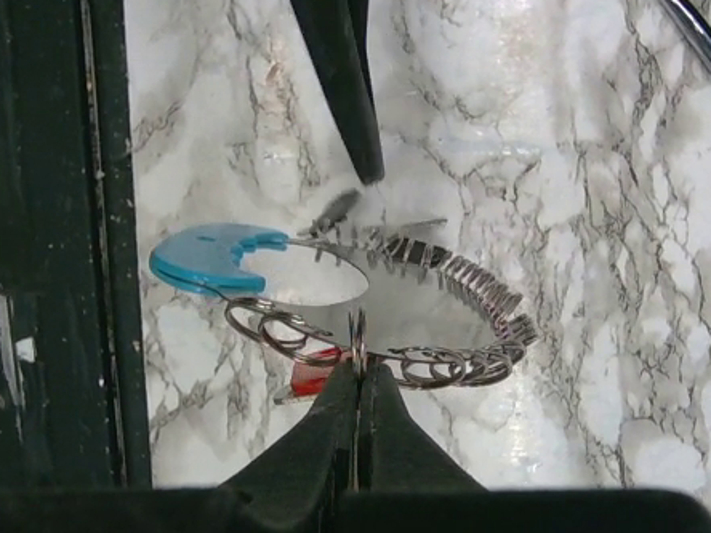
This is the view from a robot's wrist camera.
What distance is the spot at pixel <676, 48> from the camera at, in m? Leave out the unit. 0.344
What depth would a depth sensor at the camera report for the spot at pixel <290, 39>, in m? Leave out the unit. 0.377
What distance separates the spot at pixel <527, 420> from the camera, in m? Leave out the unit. 0.381
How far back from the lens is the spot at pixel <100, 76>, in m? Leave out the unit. 0.400
